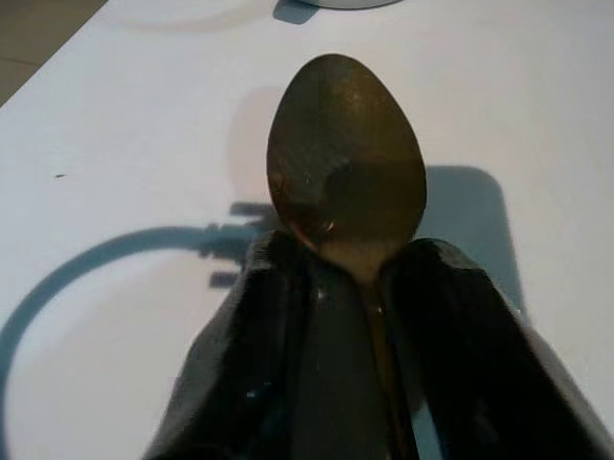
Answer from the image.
Q1. Estimate the camera's range to the spoon near column 346, row 159. Use mm. Roughly is fine. Answer in JSON.
A1. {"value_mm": 115}

Q2. Find the real distance, not the image one, between the spot at pixel column 85, row 208 and the spoon near column 346, row 159. Use mm. Roughly is fine. Answer in JSON.
A2. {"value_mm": 71}

Q3. Is the spot at pixel column 461, row 216 less than 50 mm out from the lens? Answer in JSON.
A3. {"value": false}

Q4. Guess how far the spot at pixel column 85, row 208 is from the lens. Use mm. Roughly is fine. Answer in JSON.
A4. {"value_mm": 115}

Q5. What's the length of the vector from the spot at pixel column 34, row 442 to the spot at pixel column 243, row 164 (mm)? Roughly is fine. Answer in JSON.
A5. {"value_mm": 75}

Q6. Q: distance between the spot at pixel column 158, row 162 and the spot at pixel column 108, row 158 (mm)? Roughly is fine. Answer in JSON.
A6. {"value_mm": 15}

